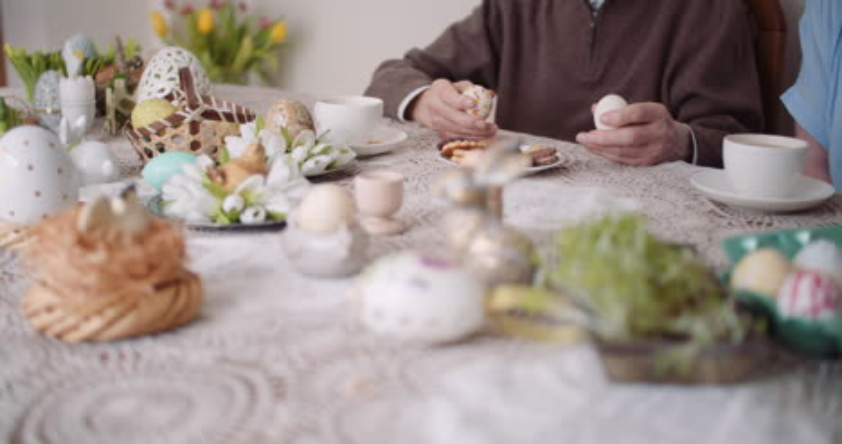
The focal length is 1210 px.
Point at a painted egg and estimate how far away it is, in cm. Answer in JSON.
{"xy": [420, 299], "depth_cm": 95.0}
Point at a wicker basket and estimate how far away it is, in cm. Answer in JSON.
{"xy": [189, 124], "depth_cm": 139.4}
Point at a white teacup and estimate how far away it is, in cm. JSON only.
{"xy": [765, 164], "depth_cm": 127.2}
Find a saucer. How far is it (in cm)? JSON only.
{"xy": [734, 198], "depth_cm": 128.1}
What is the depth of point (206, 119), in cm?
140.3
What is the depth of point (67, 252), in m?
0.987
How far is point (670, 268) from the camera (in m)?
0.953
